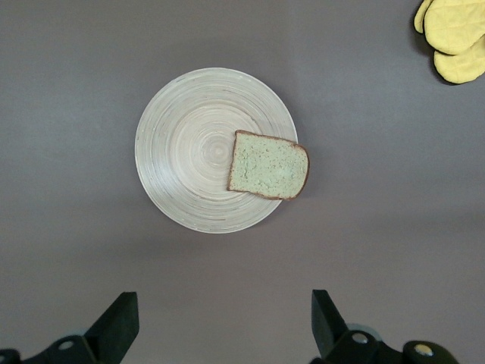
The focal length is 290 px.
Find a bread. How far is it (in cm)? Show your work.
Pixel: (270, 166)
Edges: (233, 160), (308, 175)
Size in pixels = √((308 − 233)² + (175 − 160)²) = 76 px
Real size ≈ 13.9 cm
Distance = focal length × real size / size in pixels = 290 × 13.9 / 76 = 53.0 cm
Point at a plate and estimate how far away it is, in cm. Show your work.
Pixel: (189, 123)
Edges: (191, 228), (234, 71)
Size in pixels = √((234 − 191)² + (228 − 71)²) = 163 px
Real size ≈ 30.3 cm
Distance = focal length × real size / size in pixels = 290 × 30.3 / 163 = 53.9 cm
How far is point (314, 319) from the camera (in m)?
0.144
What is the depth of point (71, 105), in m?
0.569
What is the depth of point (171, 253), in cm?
60.7
